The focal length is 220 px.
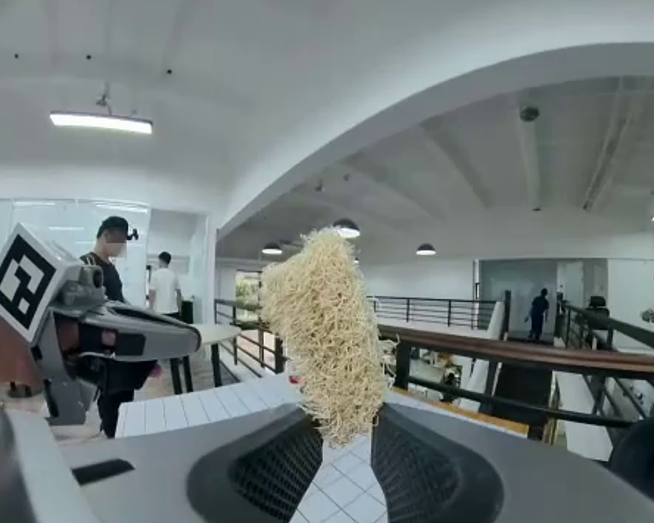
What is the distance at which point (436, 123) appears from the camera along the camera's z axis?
9.843ft

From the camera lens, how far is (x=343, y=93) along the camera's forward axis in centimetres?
146.7

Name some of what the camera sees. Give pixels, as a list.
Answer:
- scrubber (321, 333)

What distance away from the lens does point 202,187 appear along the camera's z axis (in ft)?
11.60

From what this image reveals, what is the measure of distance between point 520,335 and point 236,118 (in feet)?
24.89

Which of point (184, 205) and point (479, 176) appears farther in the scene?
point (479, 176)

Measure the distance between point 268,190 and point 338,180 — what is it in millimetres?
2746

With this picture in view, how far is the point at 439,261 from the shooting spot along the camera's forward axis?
6139mm

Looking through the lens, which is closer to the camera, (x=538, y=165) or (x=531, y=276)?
(x=538, y=165)

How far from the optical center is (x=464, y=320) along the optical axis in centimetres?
560.2

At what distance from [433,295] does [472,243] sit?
188.2 cm

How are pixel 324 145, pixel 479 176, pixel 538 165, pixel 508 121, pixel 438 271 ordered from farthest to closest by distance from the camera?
pixel 438 271 > pixel 479 176 > pixel 538 165 > pixel 508 121 > pixel 324 145

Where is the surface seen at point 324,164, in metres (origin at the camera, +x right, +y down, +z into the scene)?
(-0.026, -0.788, 1.780)

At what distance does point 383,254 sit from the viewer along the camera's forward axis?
7.44 meters

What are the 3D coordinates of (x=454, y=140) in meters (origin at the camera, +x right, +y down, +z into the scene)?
(2.070, -2.117, 3.268)

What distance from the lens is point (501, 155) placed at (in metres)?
3.22

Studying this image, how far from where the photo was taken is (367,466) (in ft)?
1.29

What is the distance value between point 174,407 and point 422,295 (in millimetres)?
6795
